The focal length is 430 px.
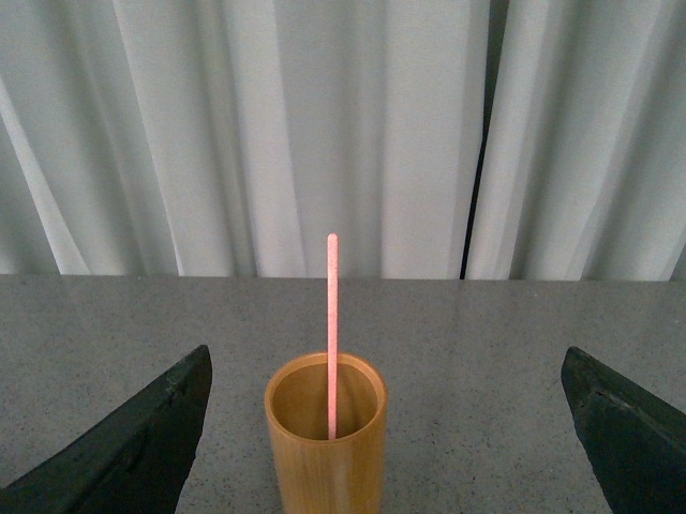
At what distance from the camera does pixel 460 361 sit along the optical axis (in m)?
0.49

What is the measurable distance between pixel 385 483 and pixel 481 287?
34.7 centimetres

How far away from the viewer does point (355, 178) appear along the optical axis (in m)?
0.60

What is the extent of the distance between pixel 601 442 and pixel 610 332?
53.6 centimetres

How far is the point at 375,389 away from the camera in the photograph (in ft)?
0.94

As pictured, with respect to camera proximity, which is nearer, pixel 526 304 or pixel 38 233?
pixel 526 304

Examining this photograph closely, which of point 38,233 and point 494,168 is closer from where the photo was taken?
point 494,168

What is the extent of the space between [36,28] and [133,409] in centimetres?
59.3

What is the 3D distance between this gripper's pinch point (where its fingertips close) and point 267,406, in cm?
19.4

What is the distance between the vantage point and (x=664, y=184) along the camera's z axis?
22.64 inches

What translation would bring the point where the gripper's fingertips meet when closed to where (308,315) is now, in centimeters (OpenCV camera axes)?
(-5.6, 4.8, 47.1)

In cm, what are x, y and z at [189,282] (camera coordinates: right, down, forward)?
(-23.5, 3.0, 64.7)

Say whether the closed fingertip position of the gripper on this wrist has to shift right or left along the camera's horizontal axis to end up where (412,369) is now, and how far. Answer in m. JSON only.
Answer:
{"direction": "right", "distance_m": 0.069}

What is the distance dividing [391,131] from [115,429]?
0.51m

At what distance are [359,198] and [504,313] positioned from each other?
0.26m

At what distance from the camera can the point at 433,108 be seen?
0.51m

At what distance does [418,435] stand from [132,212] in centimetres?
54.1

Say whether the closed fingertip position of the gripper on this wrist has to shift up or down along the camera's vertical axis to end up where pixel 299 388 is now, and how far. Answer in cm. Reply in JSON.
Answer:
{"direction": "down", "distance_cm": 6.9}

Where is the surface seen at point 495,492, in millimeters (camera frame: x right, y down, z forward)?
(127, 193, 354)

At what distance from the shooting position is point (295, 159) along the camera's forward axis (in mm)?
546

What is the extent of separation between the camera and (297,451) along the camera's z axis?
255 mm

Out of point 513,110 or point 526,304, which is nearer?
point 513,110

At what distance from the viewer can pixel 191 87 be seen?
52.0 centimetres

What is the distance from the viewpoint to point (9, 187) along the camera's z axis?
2.011 feet

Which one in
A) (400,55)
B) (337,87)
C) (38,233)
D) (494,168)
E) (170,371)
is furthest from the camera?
(38,233)

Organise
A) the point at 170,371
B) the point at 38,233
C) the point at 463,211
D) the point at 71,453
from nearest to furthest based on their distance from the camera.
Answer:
1. the point at 71,453
2. the point at 170,371
3. the point at 463,211
4. the point at 38,233

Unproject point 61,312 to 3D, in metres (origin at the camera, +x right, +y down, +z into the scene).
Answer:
(-0.389, 0.068, 0.583)
